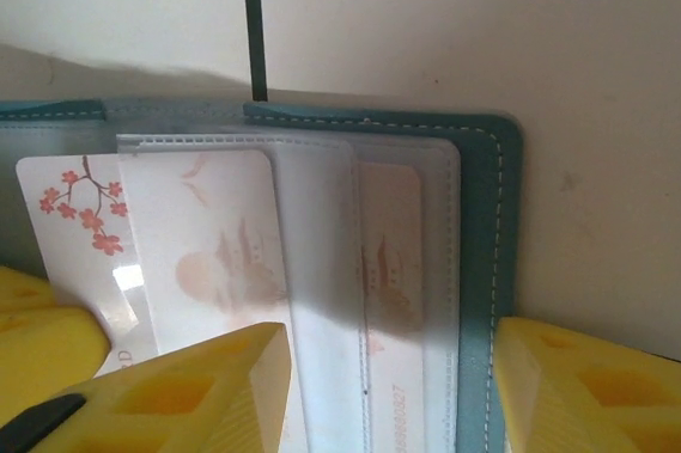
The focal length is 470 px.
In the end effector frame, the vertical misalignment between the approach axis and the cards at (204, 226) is 1 centimeter up.
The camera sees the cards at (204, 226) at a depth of 11 centimeters.
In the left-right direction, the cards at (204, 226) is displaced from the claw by 4 centimeters left.
